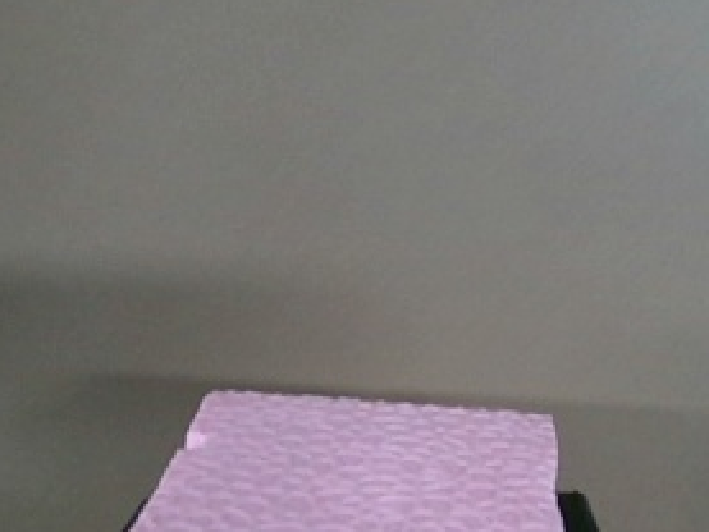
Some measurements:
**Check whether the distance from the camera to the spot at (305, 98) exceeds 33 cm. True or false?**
False.

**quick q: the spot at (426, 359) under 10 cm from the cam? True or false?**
False.

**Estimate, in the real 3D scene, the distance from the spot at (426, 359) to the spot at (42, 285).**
~8.9 cm.

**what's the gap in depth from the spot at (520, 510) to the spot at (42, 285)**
~9.9 cm.

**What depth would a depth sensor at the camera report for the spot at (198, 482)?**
~13.6 cm.

